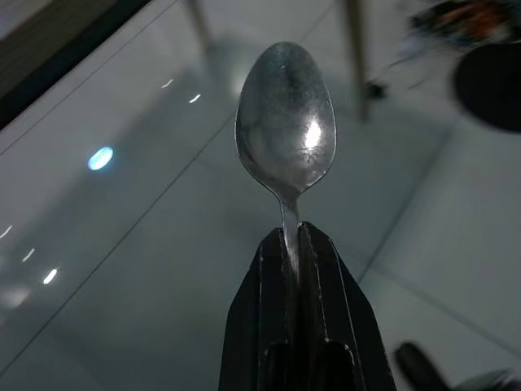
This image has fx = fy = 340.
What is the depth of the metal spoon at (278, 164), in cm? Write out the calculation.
Real span ~ 3.2 cm
Endpoints: (247, 170), (334, 156)
Span in pixels = sqrt((334 - 247)**2 + (170 - 156)**2) = 88 px
Distance = focal length * real span / span in pixels = 340 * 3.2 / 88 = 12.4 cm
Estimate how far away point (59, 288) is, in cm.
81.1
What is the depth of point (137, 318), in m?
0.775
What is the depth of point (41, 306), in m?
0.802
